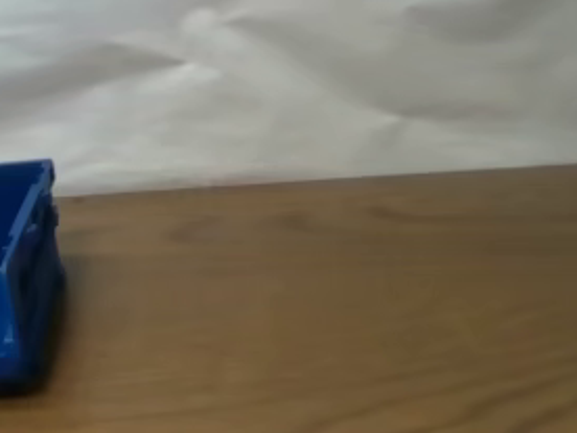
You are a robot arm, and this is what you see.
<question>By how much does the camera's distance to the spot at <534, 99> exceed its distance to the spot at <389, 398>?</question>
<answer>25 centimeters</answer>
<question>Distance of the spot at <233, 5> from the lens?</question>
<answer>54 centimeters</answer>
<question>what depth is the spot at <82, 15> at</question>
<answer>53 centimeters</answer>
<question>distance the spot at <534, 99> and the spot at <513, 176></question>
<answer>7 centimeters</answer>
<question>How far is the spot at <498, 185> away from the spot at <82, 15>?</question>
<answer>36 centimeters</answer>
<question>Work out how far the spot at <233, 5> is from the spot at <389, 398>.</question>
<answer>33 centimeters</answer>
